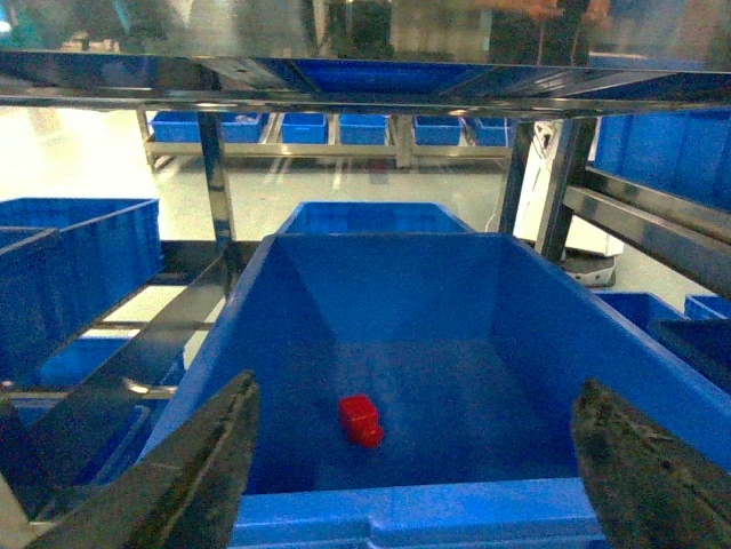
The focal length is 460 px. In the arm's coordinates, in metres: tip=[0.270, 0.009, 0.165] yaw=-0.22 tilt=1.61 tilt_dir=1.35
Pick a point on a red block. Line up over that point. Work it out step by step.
Red block: pixel (360, 420)
Where the gripper would land: below the image
Error right in the image ≈ -0.020 m
Error up in the image ≈ 0.275 m
Image right, in the arm's axes = (cos(yaw), sin(yaw)) = (cos(-0.22), sin(-0.22)) = (0.976, -0.218)
Image up, in the arm's axes = (-sin(yaw), cos(yaw)) = (0.218, 0.976)
Move = error right × image right + error up × image up = -0.020 × (0.976, -0.218) + 0.275 × (0.218, 0.976) = (0.040, 0.273) m
Goal = tip + move = (0.270, 0.009) + (0.040, 0.273) = (0.310, 0.282) m
Length of the move = √(0.040² + 0.273²) = 0.276 m
Lined up to begin with (within 0.02 m)? 0.276 ≥ 0.02, so no
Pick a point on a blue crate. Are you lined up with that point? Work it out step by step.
Blue crate: pixel (641, 379)
Where the gripper would land: below the image
Error right in the image ≈ 0.199 m
Error up in the image ≈ 0.199 m
Image right, in the arm's axes = (cos(yaw), sin(yaw)) = (cos(-0.22), sin(-0.22)) = (0.976, -0.218)
Image up, in the arm's axes = (-sin(yaw), cos(yaw)) = (0.218, 0.976)
Move = error right × image right + error up × image up = 0.199 × (0.976, -0.218) + 0.199 × (0.218, 0.976) = (0.238, 0.151) m
Goal = tip + move = (0.270, 0.009) + (0.238, 0.151) = (0.508, 0.160) m
Length of the move = √(0.238² + 0.151²) = 0.282 m
Lined up (within 0.02 m)? 0.282 ≥ 0.02, so no
